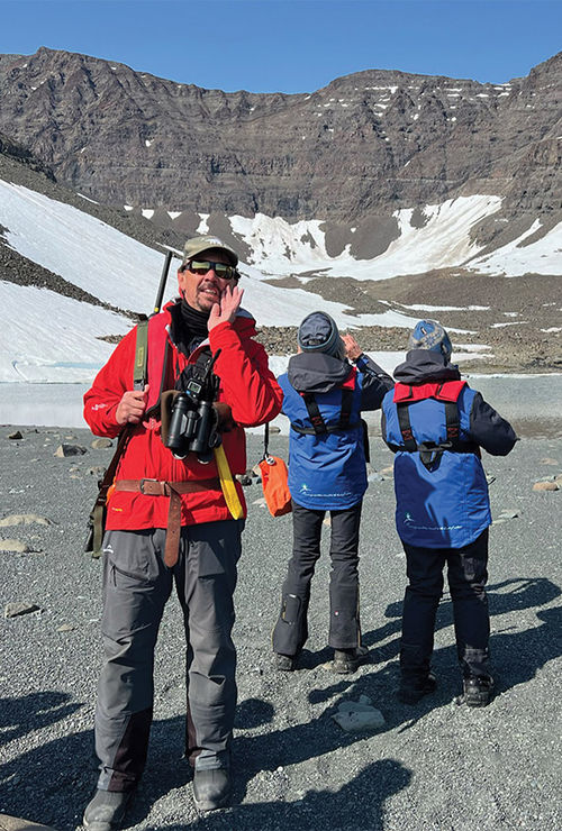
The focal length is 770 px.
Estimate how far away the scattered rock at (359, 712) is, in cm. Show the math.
Edge pixels: (333, 718), (384, 718)
Real size ≈ 28.6 cm
Size in pixels = 384 - 333 = 51 px
Distance = focal length × real size / size in pixels = 770 × 28.6 / 51 = 431.8 cm
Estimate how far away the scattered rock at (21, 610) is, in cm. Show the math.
Edge pixels: (3, 614), (40, 607)
Real size ≈ 29.3 cm
Size in pixels = √((40 - 3)² + (614 - 607)²) = 38 px
Distance = focal length × real size / size in pixels = 770 × 29.3 / 38 = 593.7 cm
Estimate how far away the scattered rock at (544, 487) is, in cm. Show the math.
Edge pixels: (532, 488), (559, 487)
Real size ≈ 38.4 cm
Size in pixels = √((559 - 532)² + (488 - 487)²) = 27 px
Distance = focal length × real size / size in pixels = 770 × 38.4 / 27 = 1095.1 cm
